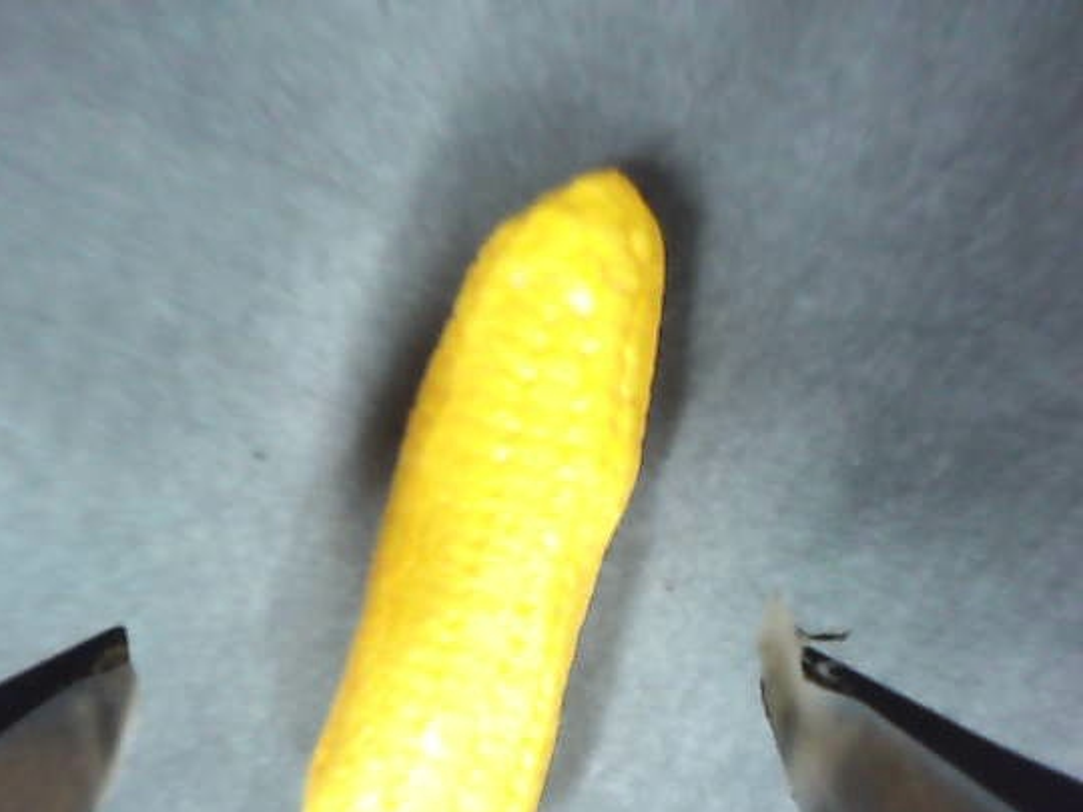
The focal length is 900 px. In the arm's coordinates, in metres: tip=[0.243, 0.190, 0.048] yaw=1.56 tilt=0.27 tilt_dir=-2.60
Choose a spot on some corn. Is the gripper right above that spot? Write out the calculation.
Corn: pixel (492, 582)
Going straight down, the gripper lands at: (461, 640)
Error right in the picture ≈ 0.004 m
Error up in the picture ≈ 0.009 m
Picture right, in the arm's axes = (cos(yaw), sin(yaw)) = (cos(1.56), sin(1.56)) = (0.011, 1.000)
Picture up, in the arm's axes = (-sin(yaw), cos(yaw)) = (-1.000, 0.011)
Move = error right × picture right + error up × picture up = 0.004 × (0.011, 1.000) + 0.009 × (-1.000, 0.011) = (-0.009, 0.004) m
Goal = tip + move = (0.243, 0.190) + (-0.009, 0.004) = (0.234, 0.194) m
Distance to move = √((-0.009)² + 0.004²) = 0.010 m
Lined up (within 0.02 m)? 0.010 < 0.02, so yes
